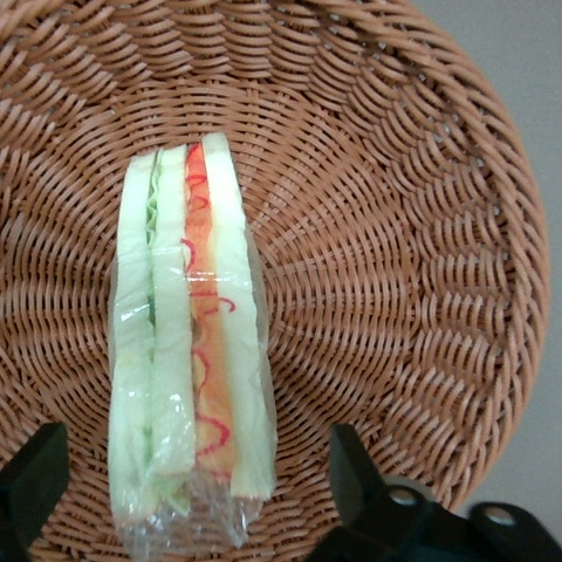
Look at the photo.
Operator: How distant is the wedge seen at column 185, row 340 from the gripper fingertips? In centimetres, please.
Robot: ~4.2cm
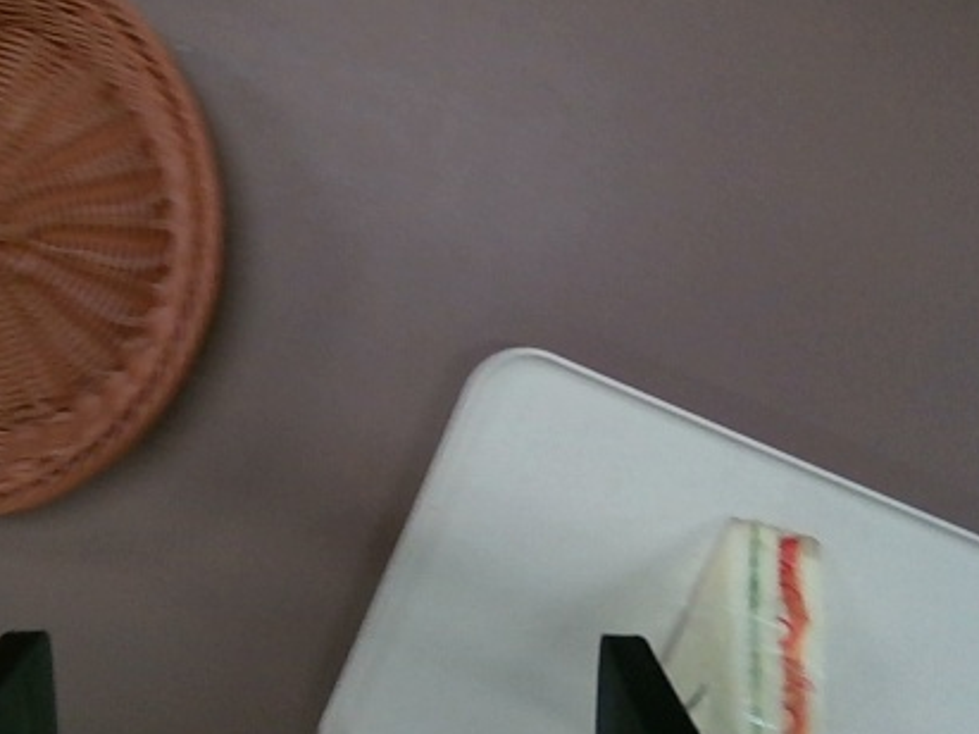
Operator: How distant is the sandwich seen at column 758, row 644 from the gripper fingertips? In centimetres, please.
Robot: ~35.0cm
